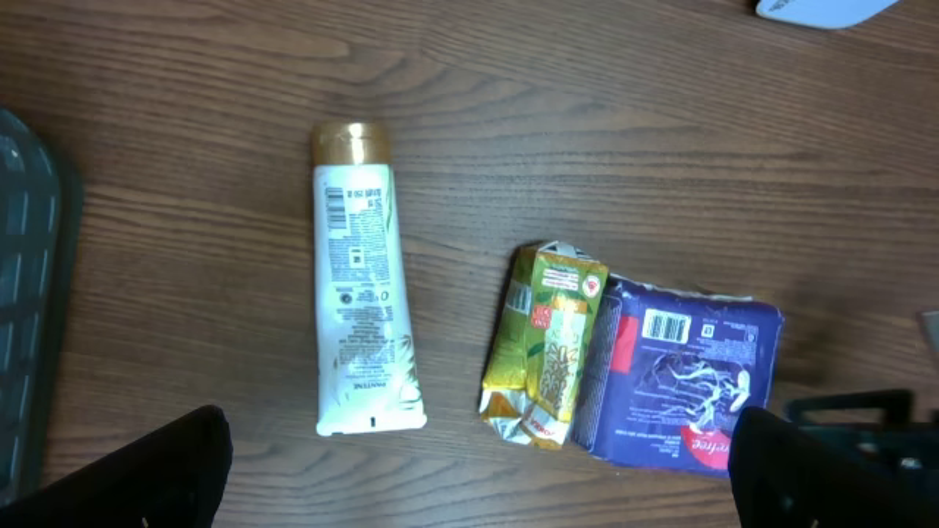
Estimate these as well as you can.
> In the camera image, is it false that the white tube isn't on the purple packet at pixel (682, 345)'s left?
yes
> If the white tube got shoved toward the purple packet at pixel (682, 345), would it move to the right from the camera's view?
yes
